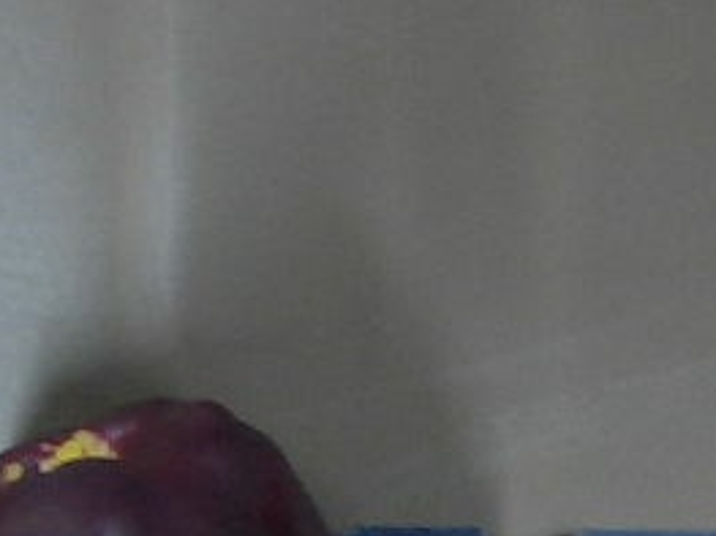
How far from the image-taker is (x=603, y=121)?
0.641 ft

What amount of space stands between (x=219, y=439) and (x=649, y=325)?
0.072 m

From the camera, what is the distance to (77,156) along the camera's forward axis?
193 millimetres

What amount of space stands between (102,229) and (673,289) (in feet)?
0.288

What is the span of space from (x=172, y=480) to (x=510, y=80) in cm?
7.8

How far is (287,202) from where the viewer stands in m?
0.196

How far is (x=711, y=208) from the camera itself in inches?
7.84

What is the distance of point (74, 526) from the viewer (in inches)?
6.05

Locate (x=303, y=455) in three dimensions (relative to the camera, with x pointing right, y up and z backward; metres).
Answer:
(-0.009, -0.030, -0.205)

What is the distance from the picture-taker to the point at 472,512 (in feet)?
0.683

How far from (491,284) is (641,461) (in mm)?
38

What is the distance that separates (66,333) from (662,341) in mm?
93

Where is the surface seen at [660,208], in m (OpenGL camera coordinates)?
(0.044, 0.009, -0.199)

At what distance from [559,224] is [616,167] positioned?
1.2 centimetres

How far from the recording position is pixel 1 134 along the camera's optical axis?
0.191m

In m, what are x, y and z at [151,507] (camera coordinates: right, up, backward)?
(-0.026, -0.030, -0.156)

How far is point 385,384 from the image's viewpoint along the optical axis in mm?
203

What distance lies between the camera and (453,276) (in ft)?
0.654
